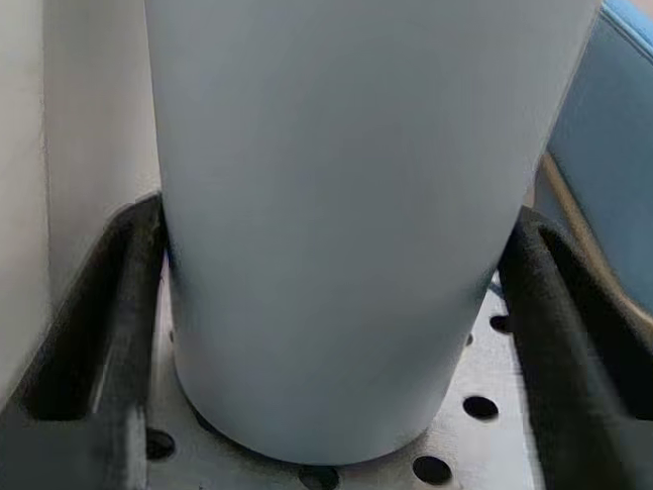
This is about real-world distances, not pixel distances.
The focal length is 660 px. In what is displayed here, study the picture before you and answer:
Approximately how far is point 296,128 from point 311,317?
3.5 centimetres

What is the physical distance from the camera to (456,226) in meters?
0.099

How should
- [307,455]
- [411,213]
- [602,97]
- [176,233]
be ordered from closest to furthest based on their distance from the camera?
[411,213] < [176,233] < [307,455] < [602,97]

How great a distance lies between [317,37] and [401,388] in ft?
0.241

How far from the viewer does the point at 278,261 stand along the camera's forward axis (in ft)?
0.332

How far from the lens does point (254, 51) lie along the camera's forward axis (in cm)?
8.0

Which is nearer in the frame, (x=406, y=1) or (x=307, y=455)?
(x=406, y=1)

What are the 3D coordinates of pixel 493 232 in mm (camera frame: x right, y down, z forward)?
(26, -2, 108)

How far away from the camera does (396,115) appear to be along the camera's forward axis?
8.2 cm

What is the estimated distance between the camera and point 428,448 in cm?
15.4

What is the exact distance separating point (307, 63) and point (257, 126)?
0.040 ft

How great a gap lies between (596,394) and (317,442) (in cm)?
6.2

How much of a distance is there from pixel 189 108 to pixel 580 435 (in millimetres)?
69

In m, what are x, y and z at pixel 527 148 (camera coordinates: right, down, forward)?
(0.028, -0.014, 0.097)

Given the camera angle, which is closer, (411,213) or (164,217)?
(411,213)

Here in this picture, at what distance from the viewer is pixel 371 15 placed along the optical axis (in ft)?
0.241

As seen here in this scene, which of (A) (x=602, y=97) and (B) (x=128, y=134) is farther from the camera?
(A) (x=602, y=97)

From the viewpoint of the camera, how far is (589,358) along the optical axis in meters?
0.094

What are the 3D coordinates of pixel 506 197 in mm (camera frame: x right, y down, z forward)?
(27, -7, 102)

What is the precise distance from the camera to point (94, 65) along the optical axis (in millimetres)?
129

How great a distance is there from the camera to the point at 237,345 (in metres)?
0.119

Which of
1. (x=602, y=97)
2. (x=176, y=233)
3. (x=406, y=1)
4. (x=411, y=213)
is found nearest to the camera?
(x=406, y=1)

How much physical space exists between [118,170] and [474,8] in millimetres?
105
